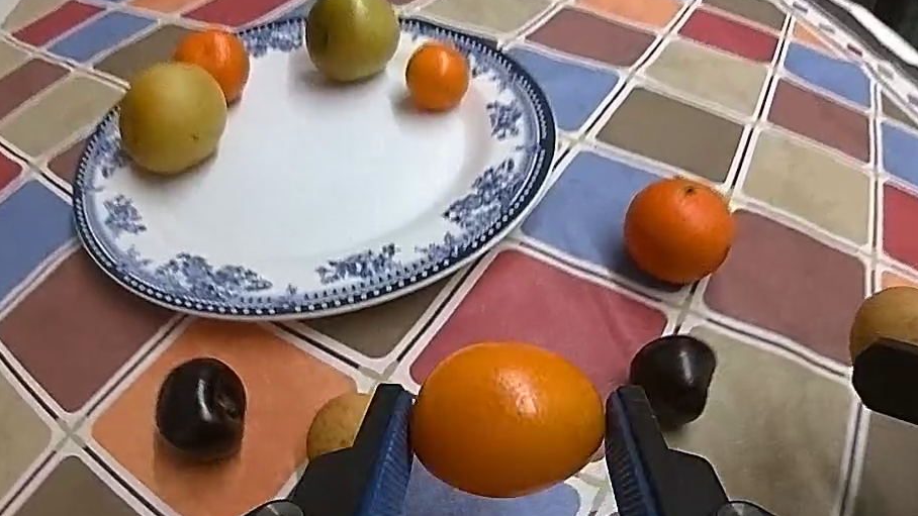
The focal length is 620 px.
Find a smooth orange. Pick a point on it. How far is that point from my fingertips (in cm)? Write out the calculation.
Where the fingertips would meet: pixel (507, 406), depth ≈ 13.1 cm
Smooth orange: pixel (507, 417), depth ≈ 10.8 cm
Forward = object depth − fingertip depth = 10.8 − 13.1 = -2.3 cm
Right of the fingertips ≈ 0.0 cm
Down from the fingertips ≈ -0.4 cm
Total distance = √(forward² + right² + down²) = √((-2.3)² + 0.0² + (-0.4)²) = 2.3 cm
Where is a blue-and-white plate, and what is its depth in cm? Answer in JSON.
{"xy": [333, 199], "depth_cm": 24.1}
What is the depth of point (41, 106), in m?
0.285
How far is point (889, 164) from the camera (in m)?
0.306
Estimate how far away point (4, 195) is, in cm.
23.1
